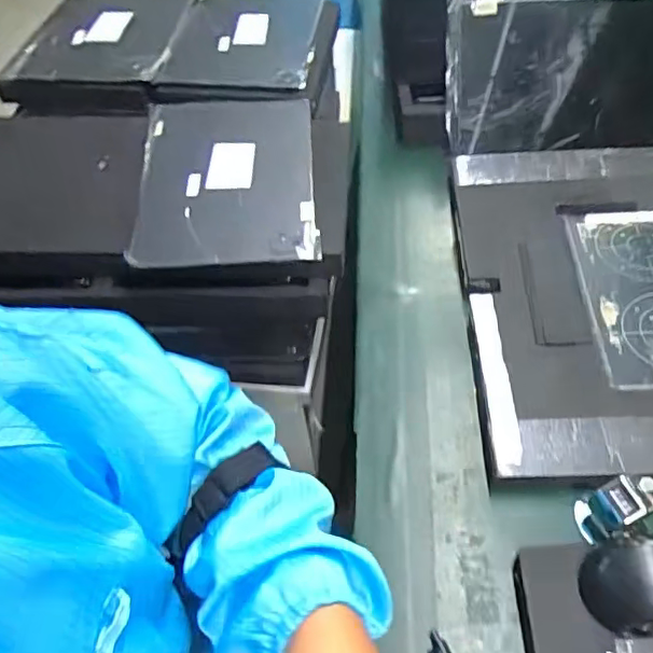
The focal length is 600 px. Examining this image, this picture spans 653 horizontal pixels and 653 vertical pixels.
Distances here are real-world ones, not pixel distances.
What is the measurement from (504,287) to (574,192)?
0.144 meters

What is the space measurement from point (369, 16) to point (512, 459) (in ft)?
2.940

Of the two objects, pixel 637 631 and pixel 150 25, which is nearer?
pixel 637 631

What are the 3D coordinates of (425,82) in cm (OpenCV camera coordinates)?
(11.6, -28.0, 71.9)

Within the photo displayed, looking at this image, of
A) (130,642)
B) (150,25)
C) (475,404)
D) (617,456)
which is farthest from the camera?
(150,25)

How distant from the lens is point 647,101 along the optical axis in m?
0.743

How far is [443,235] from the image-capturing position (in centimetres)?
62.4

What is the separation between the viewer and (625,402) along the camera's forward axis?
462 millimetres

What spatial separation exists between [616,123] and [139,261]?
62.0 cm

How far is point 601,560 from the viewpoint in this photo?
0.382 metres

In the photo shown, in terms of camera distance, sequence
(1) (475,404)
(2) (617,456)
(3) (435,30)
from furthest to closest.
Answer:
(3) (435,30), (1) (475,404), (2) (617,456)

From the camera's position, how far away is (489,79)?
65.1 cm

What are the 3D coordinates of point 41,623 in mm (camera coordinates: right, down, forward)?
(-108, 114, 232)

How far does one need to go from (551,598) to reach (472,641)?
0.204ft

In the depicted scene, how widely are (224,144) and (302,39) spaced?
8.72 inches

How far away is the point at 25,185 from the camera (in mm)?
709

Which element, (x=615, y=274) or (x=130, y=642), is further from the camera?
(x=615, y=274)

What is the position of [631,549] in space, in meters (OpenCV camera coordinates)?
(0.205, 0.149, 0.375)

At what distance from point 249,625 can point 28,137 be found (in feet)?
1.914

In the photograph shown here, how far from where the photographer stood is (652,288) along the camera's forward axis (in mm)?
529

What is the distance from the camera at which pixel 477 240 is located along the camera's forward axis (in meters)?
0.594

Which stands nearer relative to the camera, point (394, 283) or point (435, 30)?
point (394, 283)

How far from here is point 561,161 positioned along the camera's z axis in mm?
649
